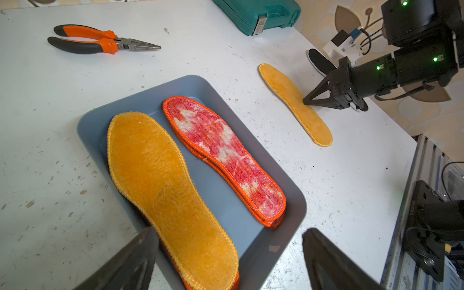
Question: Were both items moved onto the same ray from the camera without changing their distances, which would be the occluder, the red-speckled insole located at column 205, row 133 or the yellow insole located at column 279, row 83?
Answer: the red-speckled insole

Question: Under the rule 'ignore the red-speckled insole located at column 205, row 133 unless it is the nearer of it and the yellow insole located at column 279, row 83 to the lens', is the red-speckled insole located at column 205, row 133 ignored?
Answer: no

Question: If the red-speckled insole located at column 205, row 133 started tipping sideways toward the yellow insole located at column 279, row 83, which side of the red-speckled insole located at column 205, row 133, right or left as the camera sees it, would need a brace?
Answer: right

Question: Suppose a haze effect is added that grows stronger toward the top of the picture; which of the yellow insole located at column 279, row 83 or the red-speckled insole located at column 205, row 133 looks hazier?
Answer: the yellow insole

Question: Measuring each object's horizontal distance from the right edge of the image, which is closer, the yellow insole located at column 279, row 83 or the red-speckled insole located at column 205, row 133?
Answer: the yellow insole

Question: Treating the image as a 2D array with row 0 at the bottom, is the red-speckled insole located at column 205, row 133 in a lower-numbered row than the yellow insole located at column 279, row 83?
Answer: yes

